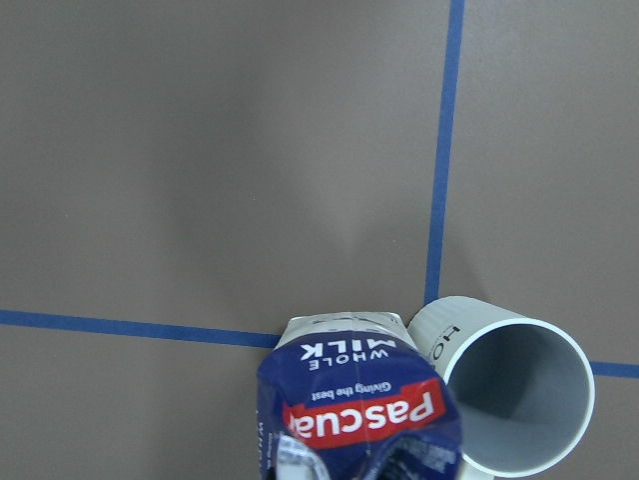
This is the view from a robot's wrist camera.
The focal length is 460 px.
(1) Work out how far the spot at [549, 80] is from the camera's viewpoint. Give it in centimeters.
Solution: 33.4 cm, roughly.
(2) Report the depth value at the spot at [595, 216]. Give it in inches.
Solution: The depth is 13.4 in.
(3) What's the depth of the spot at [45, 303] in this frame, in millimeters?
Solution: Roughly 323 mm from the viewpoint.
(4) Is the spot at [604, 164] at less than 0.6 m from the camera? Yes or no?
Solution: Yes
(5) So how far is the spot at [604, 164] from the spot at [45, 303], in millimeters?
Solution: About 412 mm apart.
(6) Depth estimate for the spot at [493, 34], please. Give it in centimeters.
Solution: Its depth is about 33.0 cm.
